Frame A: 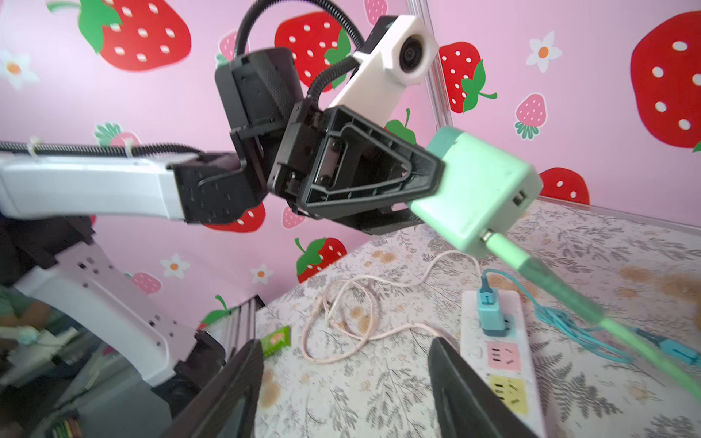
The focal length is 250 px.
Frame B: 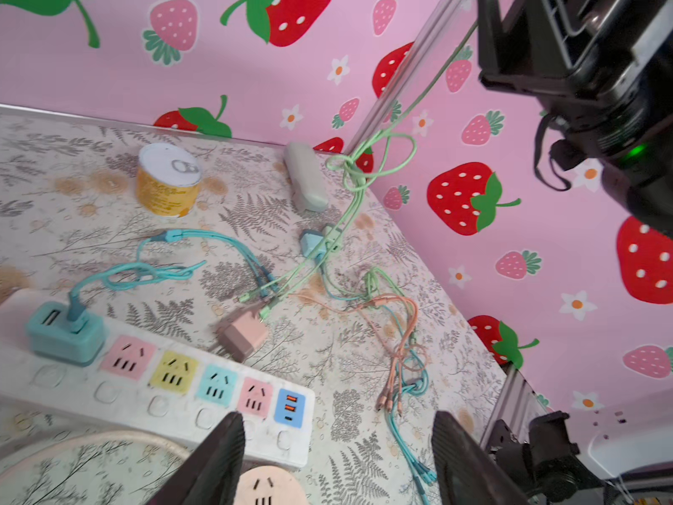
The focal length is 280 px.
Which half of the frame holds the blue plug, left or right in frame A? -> right
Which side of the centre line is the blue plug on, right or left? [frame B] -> left
